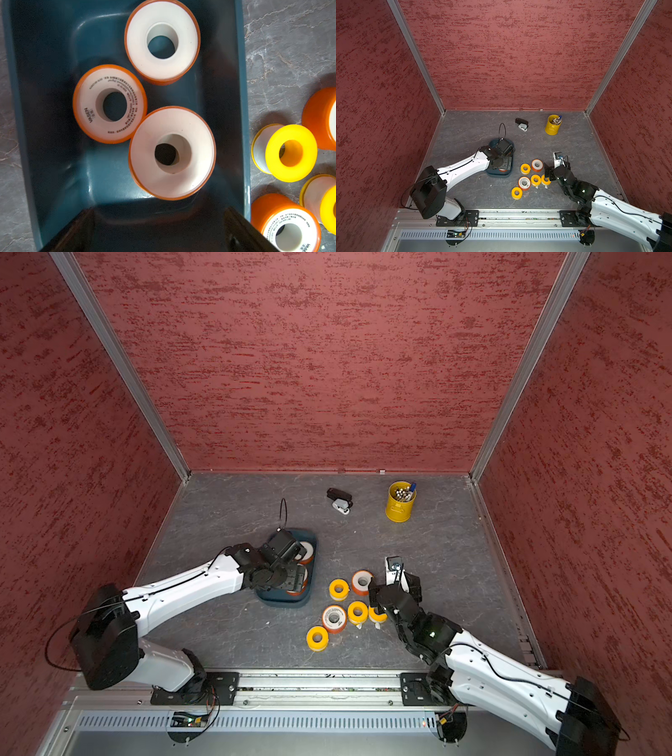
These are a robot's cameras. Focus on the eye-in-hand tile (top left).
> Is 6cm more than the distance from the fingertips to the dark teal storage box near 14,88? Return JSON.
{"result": false}
